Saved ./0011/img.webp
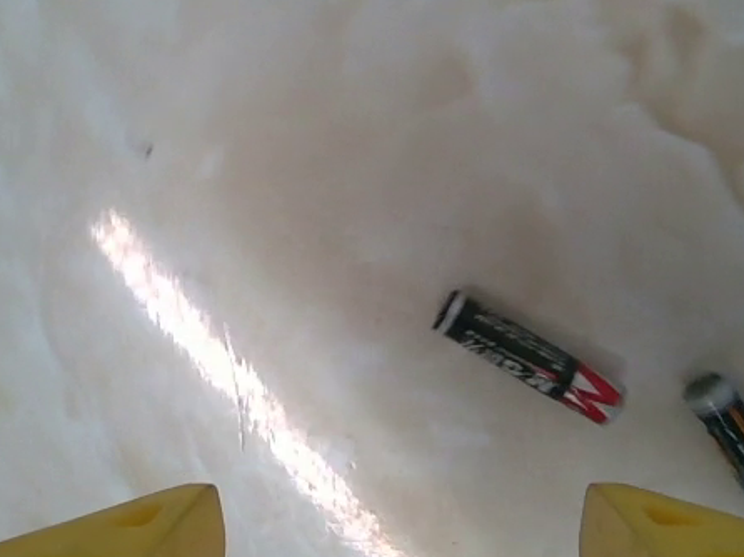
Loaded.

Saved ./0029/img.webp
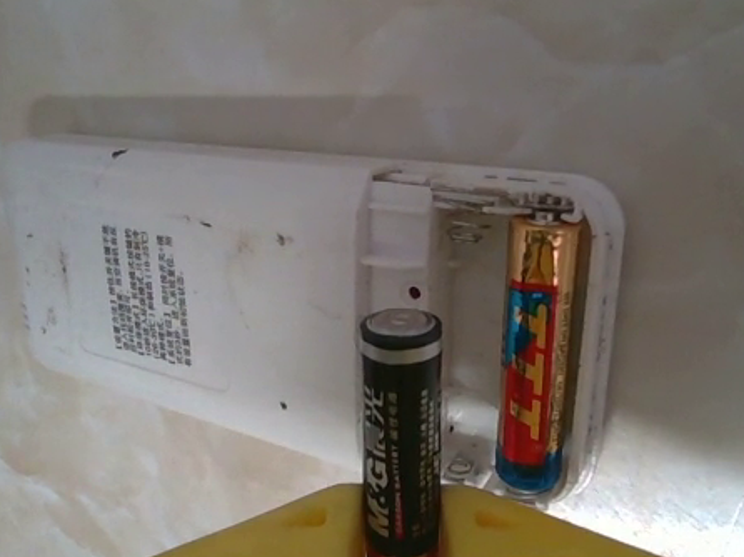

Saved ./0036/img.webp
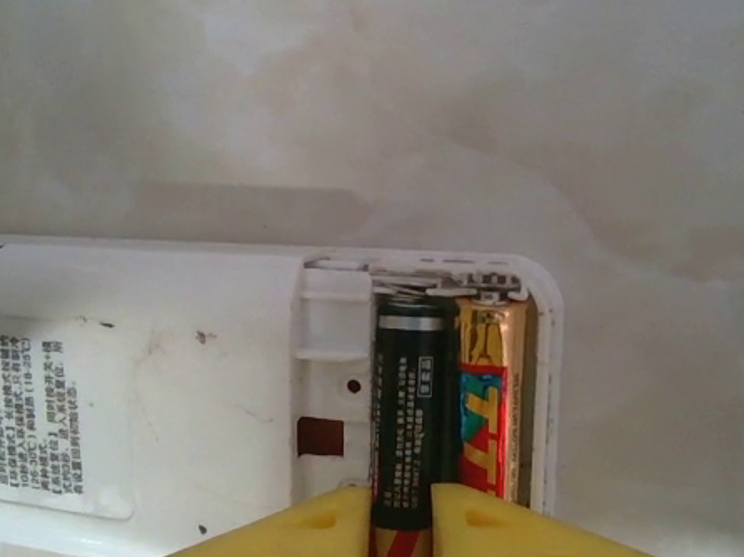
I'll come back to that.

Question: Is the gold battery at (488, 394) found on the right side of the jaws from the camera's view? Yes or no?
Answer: yes

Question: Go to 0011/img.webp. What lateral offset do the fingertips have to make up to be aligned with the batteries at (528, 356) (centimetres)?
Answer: 2.7 cm right

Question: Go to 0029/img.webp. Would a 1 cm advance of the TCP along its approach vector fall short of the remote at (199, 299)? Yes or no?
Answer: yes

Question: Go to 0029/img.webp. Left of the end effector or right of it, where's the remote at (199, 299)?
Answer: left

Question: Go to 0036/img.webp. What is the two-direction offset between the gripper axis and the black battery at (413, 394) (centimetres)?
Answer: 0.1 cm right, 1.8 cm up

